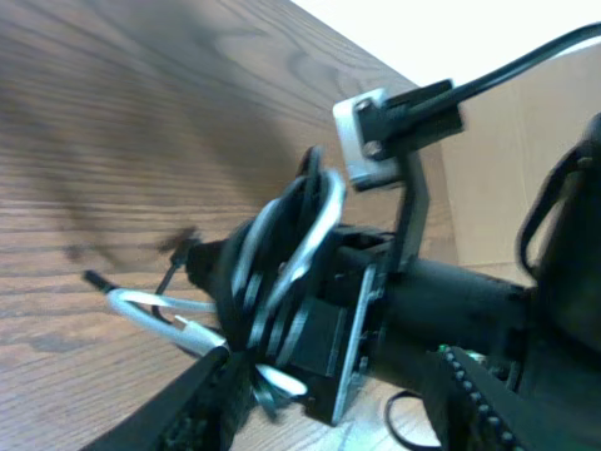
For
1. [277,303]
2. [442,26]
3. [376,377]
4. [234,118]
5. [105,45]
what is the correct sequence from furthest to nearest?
1. [442,26]
2. [234,118]
3. [105,45]
4. [376,377]
5. [277,303]

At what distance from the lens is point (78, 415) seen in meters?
0.26

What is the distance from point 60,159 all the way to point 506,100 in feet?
2.82

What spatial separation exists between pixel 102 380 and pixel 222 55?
0.30 metres

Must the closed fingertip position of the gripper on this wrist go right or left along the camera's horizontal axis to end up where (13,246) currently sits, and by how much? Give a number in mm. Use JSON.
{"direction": "left", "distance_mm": 172}

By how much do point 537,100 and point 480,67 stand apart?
5.62 inches

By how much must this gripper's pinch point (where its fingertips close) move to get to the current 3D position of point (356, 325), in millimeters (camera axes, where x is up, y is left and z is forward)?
(0, -11, 41)

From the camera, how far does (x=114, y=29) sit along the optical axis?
31.7 centimetres

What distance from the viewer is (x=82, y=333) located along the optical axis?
270 mm

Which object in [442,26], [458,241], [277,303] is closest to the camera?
[277,303]

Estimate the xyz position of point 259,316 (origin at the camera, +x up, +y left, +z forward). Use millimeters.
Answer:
(-27, 12, 123)

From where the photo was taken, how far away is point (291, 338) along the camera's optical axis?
136 millimetres

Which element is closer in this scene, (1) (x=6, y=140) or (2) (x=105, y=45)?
(1) (x=6, y=140)

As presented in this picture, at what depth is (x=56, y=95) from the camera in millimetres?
278

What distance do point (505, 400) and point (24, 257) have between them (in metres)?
0.27

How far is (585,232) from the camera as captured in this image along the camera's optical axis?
0.11 meters

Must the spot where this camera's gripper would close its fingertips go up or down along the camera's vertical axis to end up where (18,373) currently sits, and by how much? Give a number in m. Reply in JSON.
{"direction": "down", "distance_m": 0.049}

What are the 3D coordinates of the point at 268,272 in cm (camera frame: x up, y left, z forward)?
(-1.4, 0.9, 12.7)

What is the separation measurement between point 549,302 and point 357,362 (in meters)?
0.07

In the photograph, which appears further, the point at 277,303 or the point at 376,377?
the point at 376,377

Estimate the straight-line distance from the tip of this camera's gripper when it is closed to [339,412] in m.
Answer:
0.06

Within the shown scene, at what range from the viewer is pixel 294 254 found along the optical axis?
0.12 meters

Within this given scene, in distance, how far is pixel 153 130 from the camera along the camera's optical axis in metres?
0.33

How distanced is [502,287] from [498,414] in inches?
4.16

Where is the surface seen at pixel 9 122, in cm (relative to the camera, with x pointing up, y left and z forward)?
(6.1, 17.1, 25.5)

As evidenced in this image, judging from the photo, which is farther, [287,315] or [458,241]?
[458,241]

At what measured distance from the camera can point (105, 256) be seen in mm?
289
